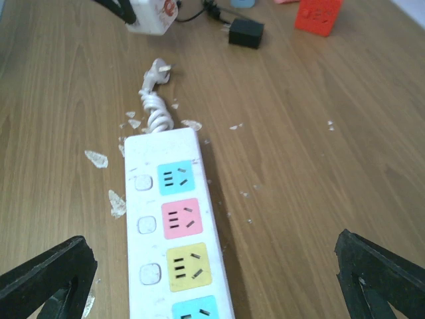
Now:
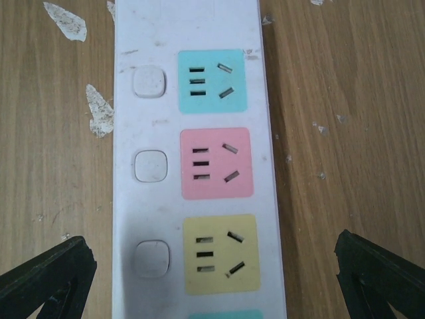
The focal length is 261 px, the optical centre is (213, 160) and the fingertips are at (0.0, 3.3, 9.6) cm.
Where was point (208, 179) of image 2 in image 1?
[178, 227]
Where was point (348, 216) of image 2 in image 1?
[270, 243]
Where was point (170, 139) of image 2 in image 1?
[156, 209]
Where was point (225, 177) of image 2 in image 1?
[187, 224]
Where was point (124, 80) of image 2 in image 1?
[130, 183]
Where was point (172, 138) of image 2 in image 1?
[157, 209]
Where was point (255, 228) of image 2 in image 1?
[206, 249]
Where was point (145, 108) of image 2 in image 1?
[142, 196]
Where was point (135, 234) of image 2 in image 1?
[140, 262]
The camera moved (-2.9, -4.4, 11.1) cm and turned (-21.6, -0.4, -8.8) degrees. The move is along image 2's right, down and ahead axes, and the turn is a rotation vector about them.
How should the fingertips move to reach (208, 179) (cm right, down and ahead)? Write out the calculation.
Same point in image 1: (178, 227)
Lens distortion: small
With the camera's turn undone = (178, 227) rotated by (21.6, 0.4, 8.8) degrees = (178, 122)
Shift in y = 122 − 179 = -57 px
Pixels from centre = 122 − 160 = -38 px
Depth = (focal length × move down − pixels from centre × move ahead) / shift = (261 × (-4.4) − (-38) × 11.1) / (-57) = (-1148.4 − (-421.8)) / (-57) = -726.6 / (-57) = 12.7 cm
Right of the camera = (x − centre x) × depth / focal length = (208 − 213) × 12.7 / 261 = -0.2 cm
Down from the camera = (y − centre y) × depth / focal length = (179 − 160) × 12.7 / 261 = 0.9 cm
Offset = (right, down, depth) − fingertips = (-0.2, 0.9, 12.7) − (0.0, 3.3, 9.6) = (-0.2, -2.4, 3.1) cm
Between the fingers? no
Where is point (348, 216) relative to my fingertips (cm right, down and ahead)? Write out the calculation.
Same point in image 1: (270, 243)
Lens distortion: small
With the camera's turn undone = (270, 243) rotated by (21.6, 0.4, 8.8) degrees = (264, 150)
Shift in x = 264 − 348 = -84 px
Pixels from centre = 264 − 213 = 51 px
Depth = (focal length × move right − pixels from centre × move ahead) / shift = (261 × (-2.9) − 51 × 11.1) / (-84) = (-756.9 − 566.1) / (-84) = -1323 / (-84) = 15.8 cm
Right of the camera = (x − centre x) × depth / focal length = (348 − 213) × 15.8 / 261 = 8.2 cm
Down from the camera = (y − centre y) × depth / focal length = (216 − 160) × 15.8 / 261 = 3.4 cm
Offset = (right, down, depth) − fingertips = (8.2, 3.4, 15.8) − (0.0, 3.3, 9.6) = (8.2, 0.1, 6.2) cm
Between the fingers? no
